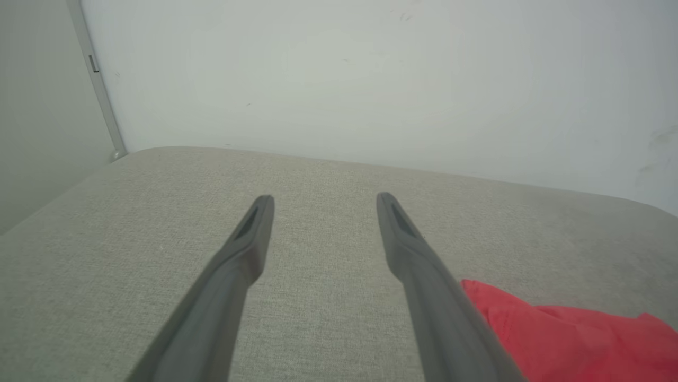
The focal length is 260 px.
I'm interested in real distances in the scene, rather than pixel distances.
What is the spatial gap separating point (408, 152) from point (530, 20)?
1.177 ft

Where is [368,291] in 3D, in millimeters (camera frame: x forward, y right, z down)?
(244, 29, 103)

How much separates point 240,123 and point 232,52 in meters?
0.162

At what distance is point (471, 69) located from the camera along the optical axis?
21.96 inches

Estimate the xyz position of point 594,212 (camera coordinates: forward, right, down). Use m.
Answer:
(0.424, 0.436, 0.054)

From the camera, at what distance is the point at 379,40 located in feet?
1.767

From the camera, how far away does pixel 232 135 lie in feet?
2.175

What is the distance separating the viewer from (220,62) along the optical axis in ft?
1.886

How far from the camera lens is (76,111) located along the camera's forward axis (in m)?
0.547

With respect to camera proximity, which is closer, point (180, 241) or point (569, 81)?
point (180, 241)

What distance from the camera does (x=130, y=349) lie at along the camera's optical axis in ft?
0.599

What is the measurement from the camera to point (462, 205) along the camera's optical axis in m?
0.392

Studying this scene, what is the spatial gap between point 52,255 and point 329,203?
296mm

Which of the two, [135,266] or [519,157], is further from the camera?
[519,157]

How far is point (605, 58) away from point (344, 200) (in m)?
0.665

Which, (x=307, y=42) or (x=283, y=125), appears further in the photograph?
(x=283, y=125)

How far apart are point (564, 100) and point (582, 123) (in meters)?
0.089

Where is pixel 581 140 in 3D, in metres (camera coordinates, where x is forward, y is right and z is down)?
(0.628, 0.608, -0.101)

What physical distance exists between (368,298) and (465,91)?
0.528 meters

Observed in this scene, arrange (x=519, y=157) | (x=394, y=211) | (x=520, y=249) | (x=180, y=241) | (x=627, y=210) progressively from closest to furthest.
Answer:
(x=394, y=211), (x=180, y=241), (x=520, y=249), (x=627, y=210), (x=519, y=157)

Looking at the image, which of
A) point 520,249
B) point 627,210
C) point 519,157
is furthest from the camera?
point 519,157

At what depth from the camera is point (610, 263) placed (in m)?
0.313

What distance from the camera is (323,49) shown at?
1.810ft
